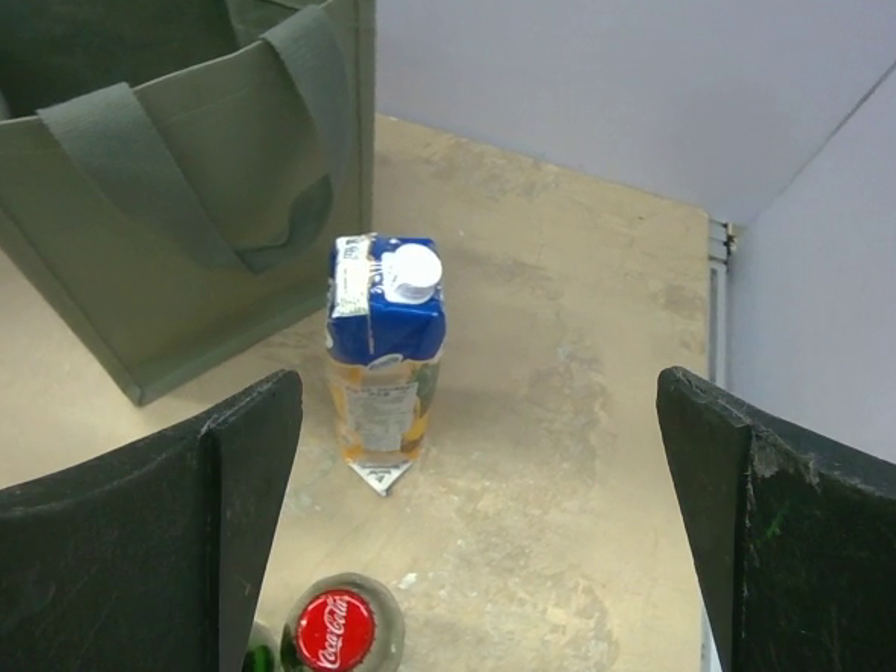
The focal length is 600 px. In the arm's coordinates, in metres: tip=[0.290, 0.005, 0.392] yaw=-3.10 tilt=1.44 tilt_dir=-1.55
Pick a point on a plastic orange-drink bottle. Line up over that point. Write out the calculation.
Plastic orange-drink bottle: pixel (387, 318)
Spot straight below the gripper: (400, 583)
Gap right in the picture: about -0.027 m
Gap up in the picture: about 0.107 m
Picture right, in the arm's axes = (cos(yaw), sin(yaw)) = (cos(-3.10), sin(-3.10)) = (-0.999, -0.042)
Picture up, in the arm's axes = (-sin(yaw), cos(yaw)) = (0.042, -0.999)
Move = gap right * picture right + gap up * picture up = -0.027 * (-0.999, -0.042) + 0.107 * (0.042, -0.999) = (0.031, -0.106) m
Goal = tip + move = (0.290, 0.005) + (0.031, -0.106) = (0.321, -0.101) m
Length of the move = sqrt(0.031^2 + (-0.106)^2) = 0.110 m
Already lined up (within 0.02 m)? 0.110 >= 0.02, so no
